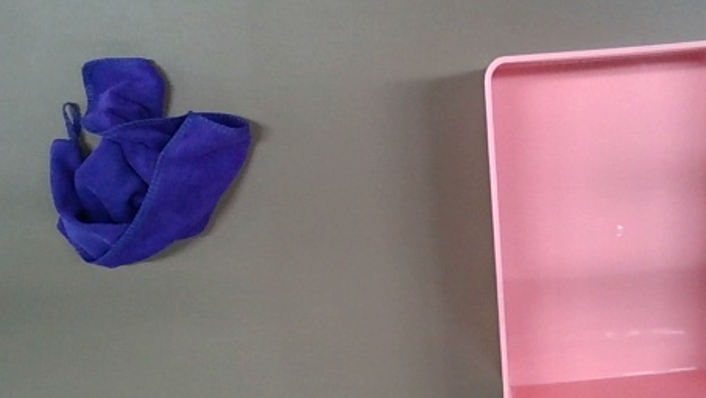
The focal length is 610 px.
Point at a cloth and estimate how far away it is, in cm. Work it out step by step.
Pixel: (136, 195)
Edge pixels: (68, 130), (211, 216)
Span in pixels = sqrt((211 - 68)^2 + (216 - 130)^2) = 167 px
Physical span ≈ 14.0 cm
Distance from the camera = focal length * physical span / span in pixels = 610 * 14.0 / 167 = 51.1 cm
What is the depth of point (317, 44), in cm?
49.6
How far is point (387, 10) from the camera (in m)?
0.489
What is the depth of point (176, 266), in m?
0.550
